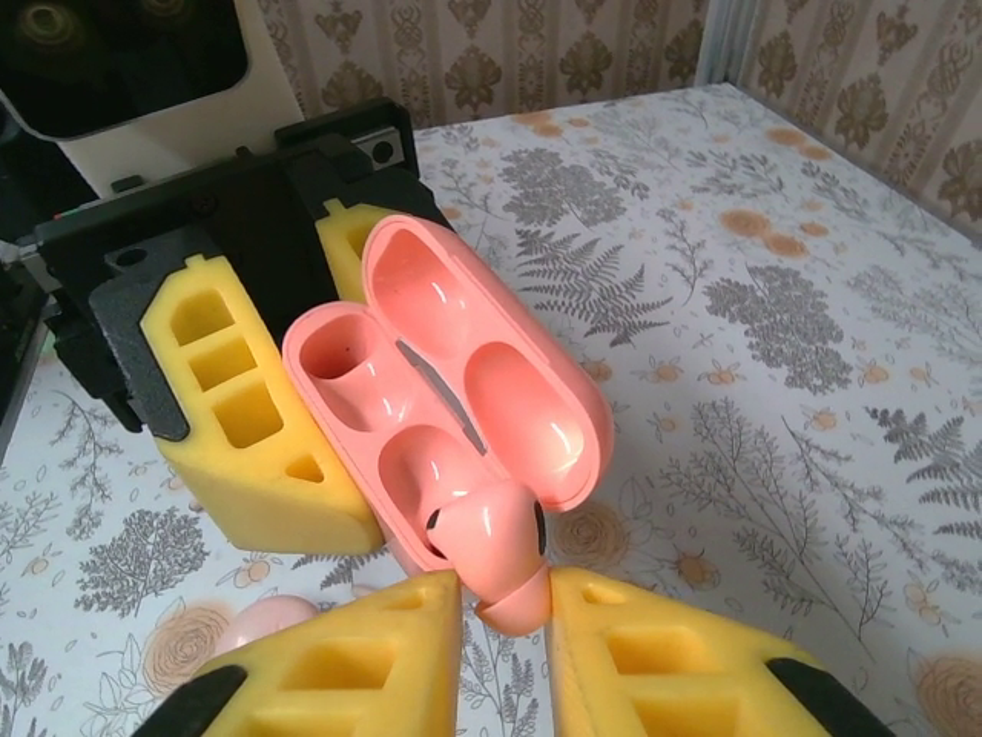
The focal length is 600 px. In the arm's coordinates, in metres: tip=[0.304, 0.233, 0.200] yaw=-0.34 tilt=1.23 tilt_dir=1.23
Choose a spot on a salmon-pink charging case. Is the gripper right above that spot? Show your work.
Salmon-pink charging case: at (461, 353)
Going straight down, the gripper lands at: (503, 596)
Gap right in the picture ≈ -0.006 m
Gap up in the picture ≈ 0.033 m
Picture right, in the arm's axes = (cos(yaw), sin(yaw)) = (cos(-0.34), sin(-0.34)) = (0.943, -0.333)
Picture up, in the arm's axes = (-sin(yaw), cos(yaw)) = (0.333, 0.943)
Move = gap right × picture right + gap up × picture up = -0.006 × (0.943, -0.333) + 0.033 × (0.333, 0.943) = (0.005, 0.033) m
Target = tip + move = (0.304, 0.233) + (0.005, 0.033) = (0.309, 0.266) m
Distance to move = √(0.005² + 0.033²) = 0.033 m
Lined up (within 0.02 m)? 0.033 ≥ 0.02, so no
